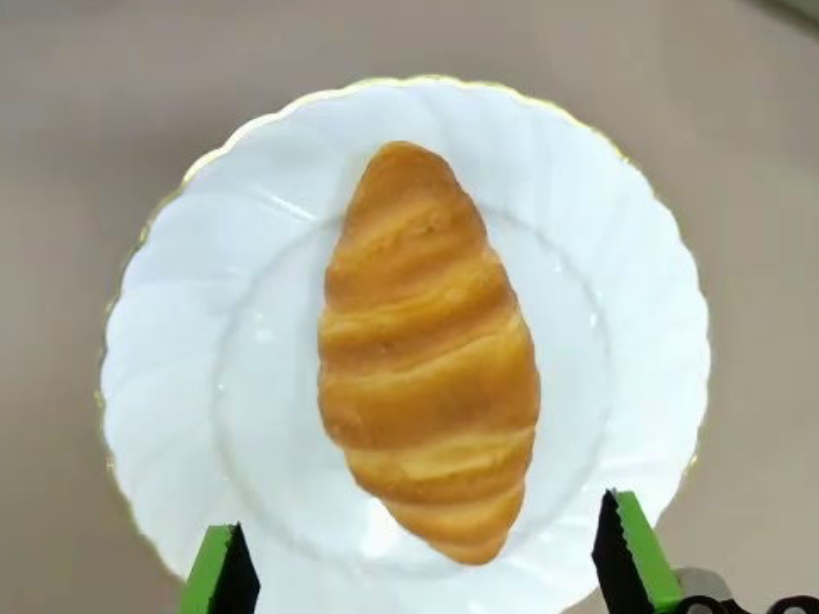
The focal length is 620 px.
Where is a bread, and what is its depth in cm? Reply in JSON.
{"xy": [429, 385], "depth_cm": 17.0}
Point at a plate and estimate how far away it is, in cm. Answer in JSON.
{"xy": [214, 436], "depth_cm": 20.8}
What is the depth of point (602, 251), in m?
0.200
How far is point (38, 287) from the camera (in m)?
0.197
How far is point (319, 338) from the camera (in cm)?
18.6
